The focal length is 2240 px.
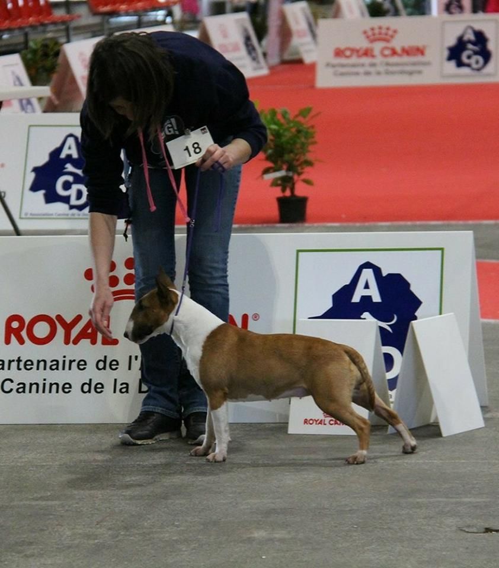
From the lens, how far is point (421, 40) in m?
31.1

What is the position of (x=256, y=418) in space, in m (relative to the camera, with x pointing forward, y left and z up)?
(9.36, -0.03, -0.56)

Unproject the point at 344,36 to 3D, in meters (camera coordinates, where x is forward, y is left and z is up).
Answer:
(31.17, -1.32, 3.45)

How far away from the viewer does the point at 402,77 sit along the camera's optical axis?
3212 cm

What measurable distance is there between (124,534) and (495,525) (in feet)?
3.62

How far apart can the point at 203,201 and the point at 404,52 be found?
23.8 meters

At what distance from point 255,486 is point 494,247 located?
9.10 m

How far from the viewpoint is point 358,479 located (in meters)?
7.67

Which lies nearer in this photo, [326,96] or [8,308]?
[8,308]

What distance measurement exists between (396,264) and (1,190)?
8.08m

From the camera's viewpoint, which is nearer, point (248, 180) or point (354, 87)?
point (248, 180)

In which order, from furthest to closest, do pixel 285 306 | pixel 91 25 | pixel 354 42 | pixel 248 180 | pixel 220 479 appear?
1. pixel 91 25
2. pixel 354 42
3. pixel 248 180
4. pixel 285 306
5. pixel 220 479

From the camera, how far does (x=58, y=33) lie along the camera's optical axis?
1567 inches

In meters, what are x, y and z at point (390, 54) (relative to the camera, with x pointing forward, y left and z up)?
(32.16, -2.02, 3.30)

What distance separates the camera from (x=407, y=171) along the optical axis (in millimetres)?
22828

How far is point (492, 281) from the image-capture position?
1441cm

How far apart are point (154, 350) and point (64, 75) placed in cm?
1754

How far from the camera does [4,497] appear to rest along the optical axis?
24.5 feet

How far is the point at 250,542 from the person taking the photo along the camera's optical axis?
6457 millimetres

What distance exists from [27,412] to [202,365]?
157 cm

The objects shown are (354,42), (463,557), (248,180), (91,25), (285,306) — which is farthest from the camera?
(91,25)

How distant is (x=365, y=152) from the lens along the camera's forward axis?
80.9 ft

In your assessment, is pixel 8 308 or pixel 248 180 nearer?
pixel 8 308
